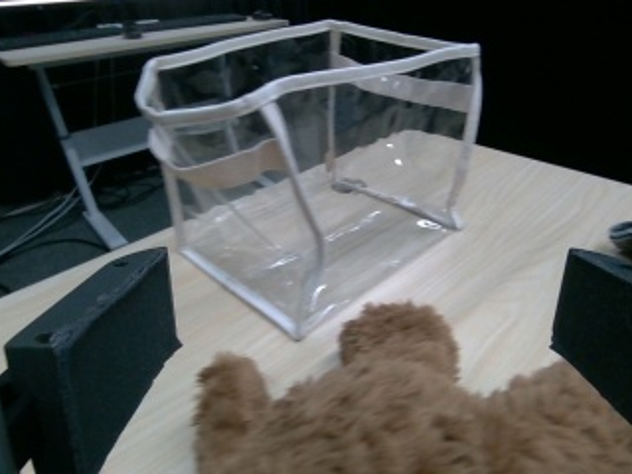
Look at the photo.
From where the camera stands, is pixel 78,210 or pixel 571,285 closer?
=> That would be pixel 571,285.
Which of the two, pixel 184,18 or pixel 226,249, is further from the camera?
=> Pixel 184,18 is deeper.
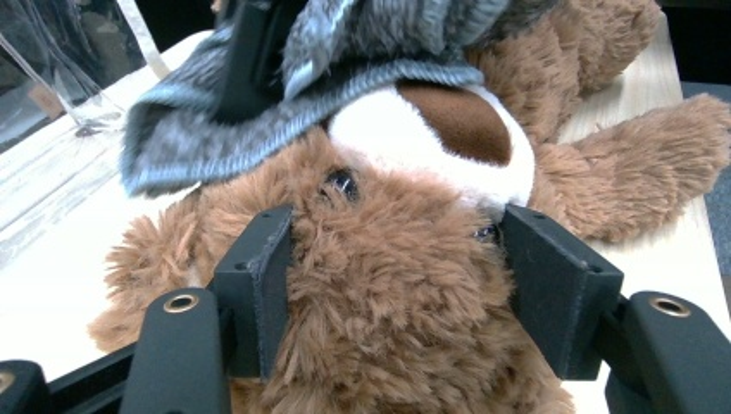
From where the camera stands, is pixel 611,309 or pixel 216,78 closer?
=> That would be pixel 611,309.
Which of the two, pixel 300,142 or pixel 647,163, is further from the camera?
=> Pixel 647,163 is deeper.
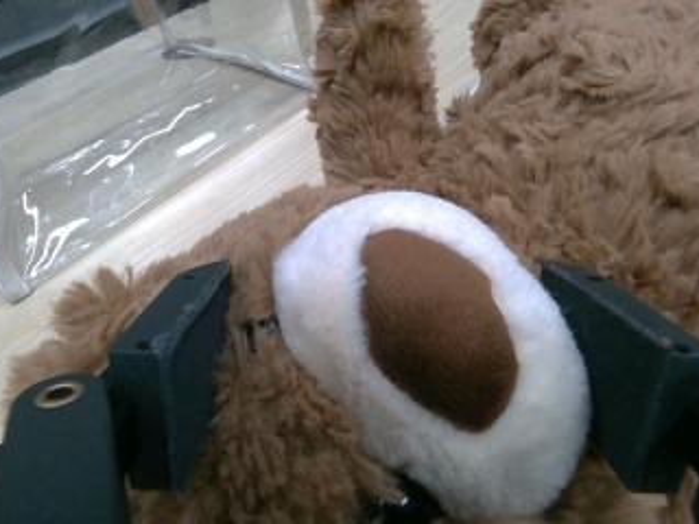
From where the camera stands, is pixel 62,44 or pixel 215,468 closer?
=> That would be pixel 215,468.
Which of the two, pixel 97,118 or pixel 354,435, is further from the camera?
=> Pixel 97,118 is deeper.
